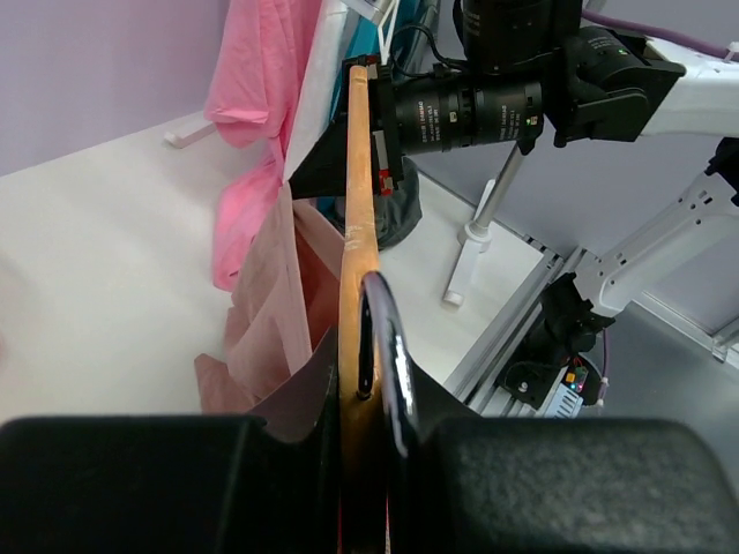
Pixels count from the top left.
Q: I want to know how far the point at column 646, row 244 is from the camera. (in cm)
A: 51.0
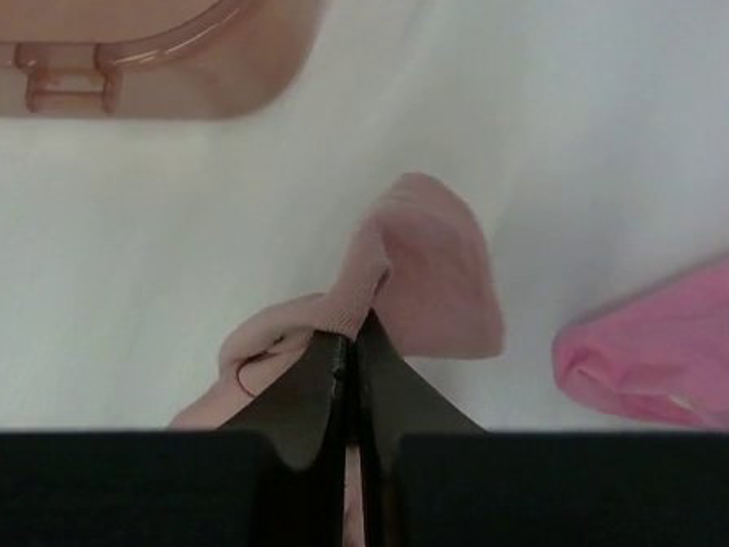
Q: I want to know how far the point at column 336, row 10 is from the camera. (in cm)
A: 46.0
